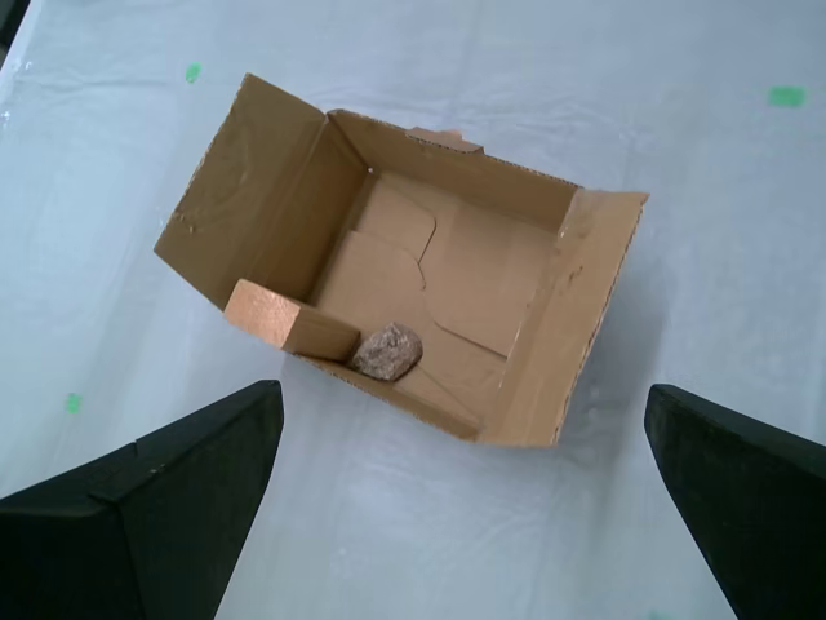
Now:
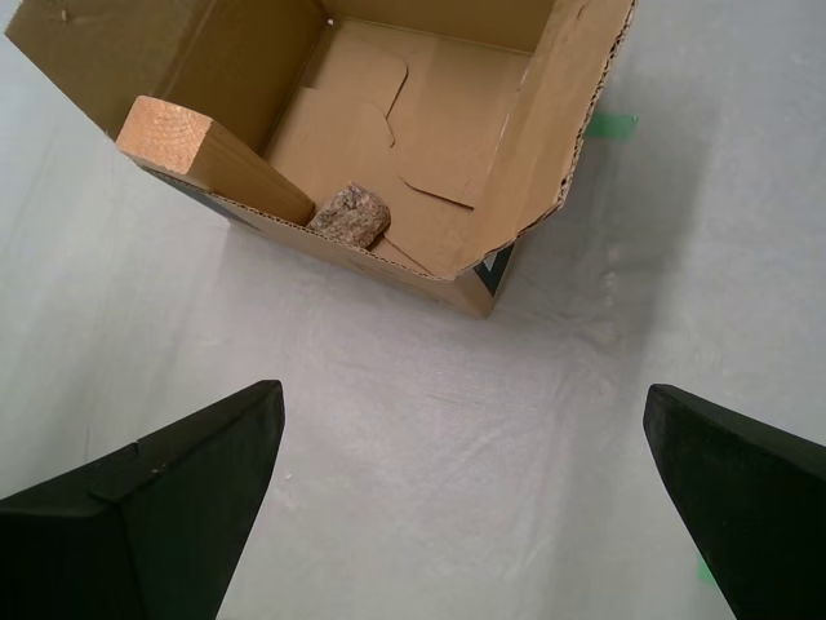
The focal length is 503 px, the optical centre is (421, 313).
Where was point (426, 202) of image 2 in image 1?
[450, 338]
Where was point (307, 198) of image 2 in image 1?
[354, 328]
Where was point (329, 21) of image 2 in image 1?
[369, 170]
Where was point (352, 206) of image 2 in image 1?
[394, 344]
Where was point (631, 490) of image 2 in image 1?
[602, 575]
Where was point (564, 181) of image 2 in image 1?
[557, 429]
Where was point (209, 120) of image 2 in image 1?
[298, 308]
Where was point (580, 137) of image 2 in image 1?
[568, 398]
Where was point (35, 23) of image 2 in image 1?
[174, 240]
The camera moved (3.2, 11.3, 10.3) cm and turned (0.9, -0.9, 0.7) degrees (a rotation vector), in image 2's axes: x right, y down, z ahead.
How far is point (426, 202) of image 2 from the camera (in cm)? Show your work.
In image 1: (450, 338)
Lens distortion: small
Without the rotation = (450, 338) rotated by (-0.9, 0.9, -0.7) degrees = (458, 346)
Shift in y = 346 - 202 = 144 px
Pixels from centre = 346 - 313 = 33 px
Depth = (focal length * move down - pixels from centre * move ahead) / shift = (503 * 11.3 - 33 * 10.3) / 144 = (5683.9 - 339.9) / 144 = 5344 / 144 = 37.1 cm
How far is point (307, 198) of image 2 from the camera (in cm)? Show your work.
In image 1: (354, 328)
Lens distortion: small
Without the rotation = (354, 328) rotated by (-0.9, 0.9, -0.7) degrees = (362, 337)
Shift in y = 337 - 198 = 139 px
Pixels from centre = 337 - 313 = 24 px
Depth = (focal length * move down - pixels from centre * move ahead) / shift = (503 * 11.3 - 24 * 10.3) / 139 = (5683.9 - 247.2) / 139 = 5436.7 / 139 = 39.1 cm
